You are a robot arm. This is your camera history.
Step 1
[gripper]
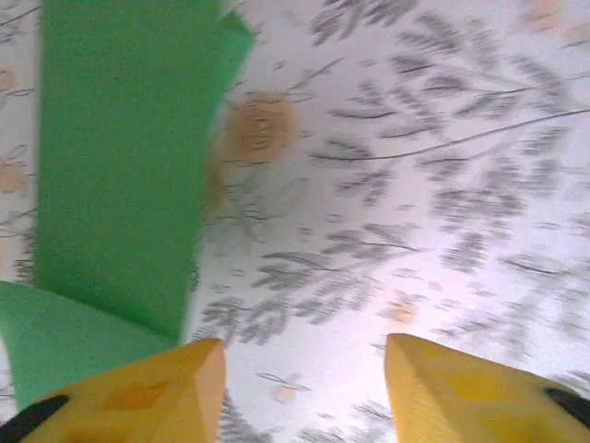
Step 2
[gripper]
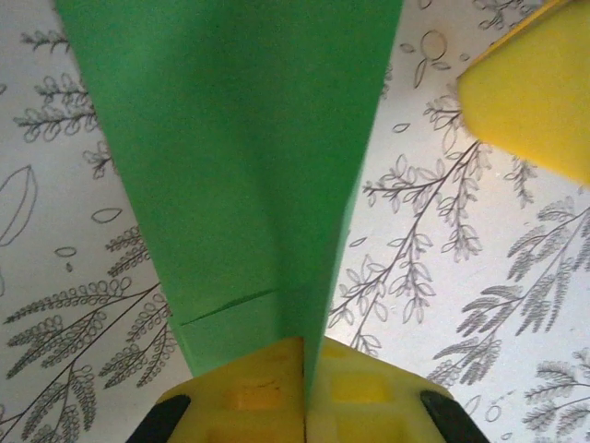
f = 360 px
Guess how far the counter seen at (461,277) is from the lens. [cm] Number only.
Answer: 12.1
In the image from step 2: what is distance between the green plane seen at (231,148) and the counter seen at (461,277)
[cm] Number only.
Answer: 8.6
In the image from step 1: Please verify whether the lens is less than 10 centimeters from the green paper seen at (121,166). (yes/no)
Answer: no
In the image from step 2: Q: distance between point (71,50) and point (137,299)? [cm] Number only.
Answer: 6.4
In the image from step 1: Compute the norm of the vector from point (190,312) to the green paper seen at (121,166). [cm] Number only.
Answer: 7.0
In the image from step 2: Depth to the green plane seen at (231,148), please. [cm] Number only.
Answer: 9.7
